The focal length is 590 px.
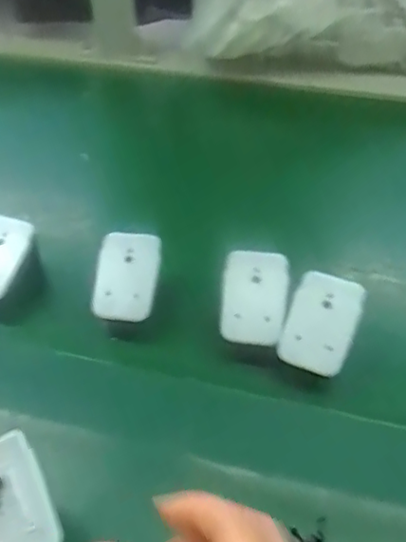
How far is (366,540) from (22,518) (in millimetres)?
189

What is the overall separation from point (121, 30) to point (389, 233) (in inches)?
16.29

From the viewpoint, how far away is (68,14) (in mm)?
699

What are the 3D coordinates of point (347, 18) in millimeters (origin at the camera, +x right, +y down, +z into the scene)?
(144, -251, 595)

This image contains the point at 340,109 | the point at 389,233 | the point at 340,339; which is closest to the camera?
the point at 340,339

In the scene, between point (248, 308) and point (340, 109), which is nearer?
point (248, 308)

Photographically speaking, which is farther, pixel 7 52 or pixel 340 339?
pixel 7 52

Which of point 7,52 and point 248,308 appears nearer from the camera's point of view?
point 248,308

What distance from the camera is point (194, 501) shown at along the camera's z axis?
0.766 feet

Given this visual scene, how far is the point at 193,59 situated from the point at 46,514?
490 millimetres

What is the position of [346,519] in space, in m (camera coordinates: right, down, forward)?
(0.082, 0.142, 0.345)

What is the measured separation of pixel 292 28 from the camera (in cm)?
60.2

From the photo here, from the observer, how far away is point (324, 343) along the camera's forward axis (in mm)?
395

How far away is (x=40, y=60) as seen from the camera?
2.323ft

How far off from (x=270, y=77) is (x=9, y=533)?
502 millimetres

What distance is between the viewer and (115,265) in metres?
0.428

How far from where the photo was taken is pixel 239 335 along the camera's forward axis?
40.6 centimetres

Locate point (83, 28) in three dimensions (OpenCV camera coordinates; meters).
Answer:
(-0.142, -0.289, 0.701)

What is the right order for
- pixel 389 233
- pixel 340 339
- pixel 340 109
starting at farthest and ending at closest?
pixel 389 233, pixel 340 109, pixel 340 339

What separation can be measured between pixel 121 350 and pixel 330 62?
1.280ft

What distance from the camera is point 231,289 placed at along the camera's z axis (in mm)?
412

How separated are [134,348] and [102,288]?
1.97 inches

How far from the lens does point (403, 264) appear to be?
2.566 ft
